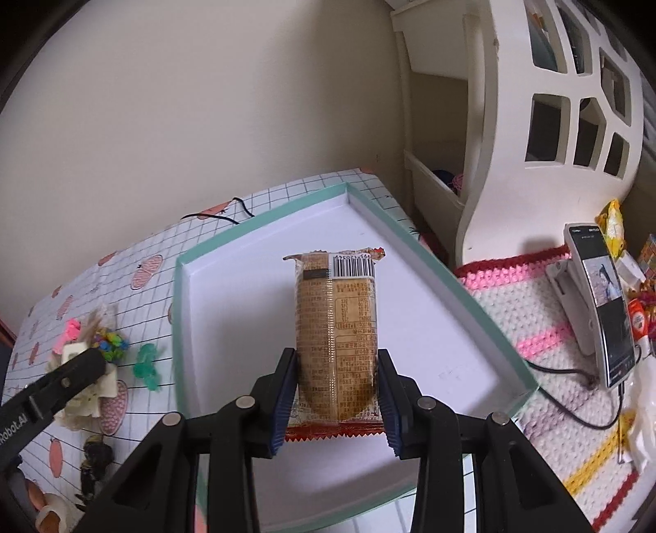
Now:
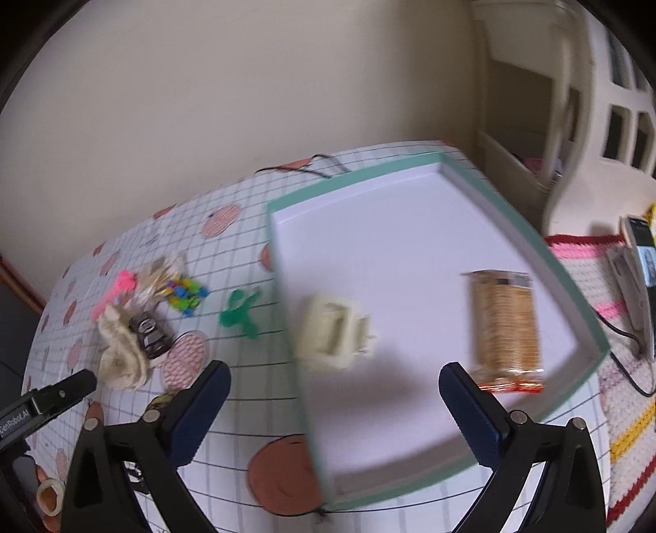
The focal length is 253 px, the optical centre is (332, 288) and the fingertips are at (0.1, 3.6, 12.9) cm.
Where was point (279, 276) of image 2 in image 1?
[175, 332]
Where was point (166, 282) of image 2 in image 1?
[96, 335]
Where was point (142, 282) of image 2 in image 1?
[81, 333]
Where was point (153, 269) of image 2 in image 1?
[89, 320]
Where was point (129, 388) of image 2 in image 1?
[76, 428]
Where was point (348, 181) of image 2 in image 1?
[254, 226]
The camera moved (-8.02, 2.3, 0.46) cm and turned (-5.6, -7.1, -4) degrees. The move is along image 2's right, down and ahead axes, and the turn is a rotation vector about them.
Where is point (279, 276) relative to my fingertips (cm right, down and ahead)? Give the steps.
Match in image 1: (175, 332)
Lens distortion: too large to triangulate
Estimated depth ≈ 21.6 cm
Right of the camera = (x − centre x) × depth ÷ focal length = (279 − 332) × 21.6 ÷ 253 = -4.5 cm
Down from the camera = (y − centre y) × depth ÷ focal length = (276 − 288) × 21.6 ÷ 253 = -1.0 cm
Offset = (right, down, depth) − fingertips = (-4.5, -1.0, 21.6) − (0.1, 3.6, 12.9) = (-4.6, -4.6, 8.7) cm
Would the fingertips close on that exact spot? no
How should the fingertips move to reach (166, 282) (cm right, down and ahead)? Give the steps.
Match in image 1: (96, 335)
Lens distortion: too large to triangulate
Estimated depth ≈ 24.7 cm
Right of the camera ≈ -19.3 cm
Down from the camera ≈ -0.7 cm
Offset = (right, down, depth) − fingertips = (-19.3, -0.7, 24.7) − (0.1, 3.6, 12.9) = (-19.4, -4.3, 11.8) cm
Would the fingertips close on that exact spot? no
